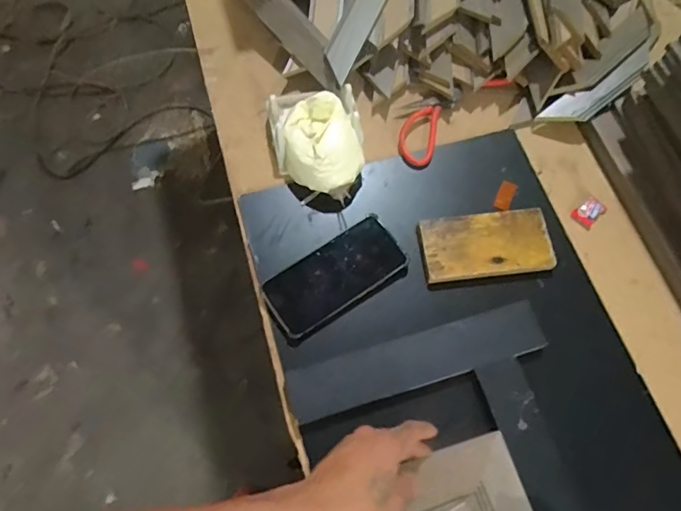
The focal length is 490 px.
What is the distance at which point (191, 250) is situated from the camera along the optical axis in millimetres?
1407

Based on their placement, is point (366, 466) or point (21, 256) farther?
point (21, 256)

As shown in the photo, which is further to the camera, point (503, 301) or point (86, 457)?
point (86, 457)

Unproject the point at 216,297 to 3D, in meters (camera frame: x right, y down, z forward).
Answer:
(-0.356, 0.121, 1.395)

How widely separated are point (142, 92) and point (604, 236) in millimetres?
1408

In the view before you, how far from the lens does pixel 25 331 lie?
132.9cm

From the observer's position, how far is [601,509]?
486 millimetres

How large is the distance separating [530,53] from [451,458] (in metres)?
0.508

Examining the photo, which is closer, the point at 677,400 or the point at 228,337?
the point at 677,400

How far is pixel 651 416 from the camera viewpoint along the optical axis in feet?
1.704

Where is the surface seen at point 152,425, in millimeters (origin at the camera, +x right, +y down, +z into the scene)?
(-499, 452, 1295)

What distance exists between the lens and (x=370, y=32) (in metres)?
0.622

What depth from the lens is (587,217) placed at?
0.604 metres

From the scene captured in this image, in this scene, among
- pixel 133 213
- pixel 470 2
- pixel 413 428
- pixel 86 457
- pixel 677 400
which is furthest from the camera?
pixel 133 213

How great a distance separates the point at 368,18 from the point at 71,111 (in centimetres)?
112.0

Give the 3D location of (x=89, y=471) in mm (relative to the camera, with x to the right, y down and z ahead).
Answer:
(-633, 546, 1226)

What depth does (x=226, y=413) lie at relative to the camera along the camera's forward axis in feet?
4.359

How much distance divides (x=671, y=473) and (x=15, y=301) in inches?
59.08

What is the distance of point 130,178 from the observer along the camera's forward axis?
146.4 cm

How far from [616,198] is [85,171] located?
1.415m

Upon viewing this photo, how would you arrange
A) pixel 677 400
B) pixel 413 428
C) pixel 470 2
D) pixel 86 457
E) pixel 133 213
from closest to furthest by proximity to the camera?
pixel 413 428
pixel 677 400
pixel 470 2
pixel 86 457
pixel 133 213

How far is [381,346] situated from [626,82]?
1.532 ft

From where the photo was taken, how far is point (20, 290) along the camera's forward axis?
53.40 inches
